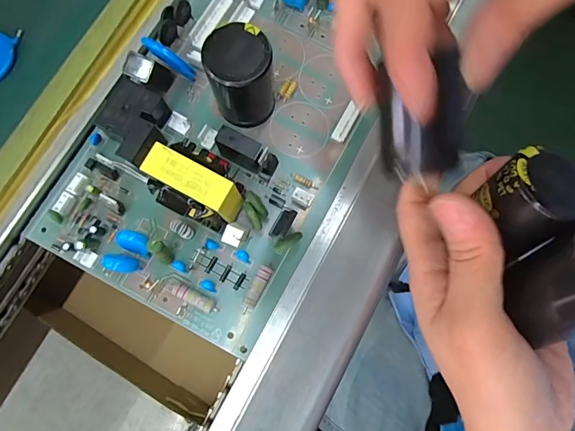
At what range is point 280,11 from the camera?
0.855 feet

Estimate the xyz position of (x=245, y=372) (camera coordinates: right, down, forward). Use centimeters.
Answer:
(-2.2, 8.3, 21.4)

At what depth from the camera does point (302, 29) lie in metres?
0.26

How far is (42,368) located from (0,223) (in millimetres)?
146

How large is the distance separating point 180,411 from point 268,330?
0.12 meters

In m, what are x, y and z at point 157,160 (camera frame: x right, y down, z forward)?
(-0.060, -0.025, 0.191)

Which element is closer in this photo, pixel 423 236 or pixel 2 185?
pixel 423 236

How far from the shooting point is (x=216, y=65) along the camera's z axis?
196 millimetres

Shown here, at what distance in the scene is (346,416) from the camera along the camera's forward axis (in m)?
0.35

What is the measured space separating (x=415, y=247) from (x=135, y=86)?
173mm

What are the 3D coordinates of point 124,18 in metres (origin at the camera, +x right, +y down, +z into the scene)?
(-0.096, -0.116, 0.243)

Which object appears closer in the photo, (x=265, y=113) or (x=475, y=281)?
(x=475, y=281)

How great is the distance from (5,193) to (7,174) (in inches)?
0.39

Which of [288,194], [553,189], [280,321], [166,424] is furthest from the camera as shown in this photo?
[166,424]

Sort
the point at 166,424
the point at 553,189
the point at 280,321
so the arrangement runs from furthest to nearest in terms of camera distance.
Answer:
the point at 166,424 > the point at 280,321 > the point at 553,189

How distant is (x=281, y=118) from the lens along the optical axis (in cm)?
24.6

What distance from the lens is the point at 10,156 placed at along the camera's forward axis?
227 mm

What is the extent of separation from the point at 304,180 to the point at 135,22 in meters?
0.14

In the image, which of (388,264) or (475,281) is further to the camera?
(388,264)

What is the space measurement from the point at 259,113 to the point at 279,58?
4.2cm

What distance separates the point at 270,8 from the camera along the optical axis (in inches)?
10.28

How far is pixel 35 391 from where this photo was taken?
312 mm

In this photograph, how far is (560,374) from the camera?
0.572ft
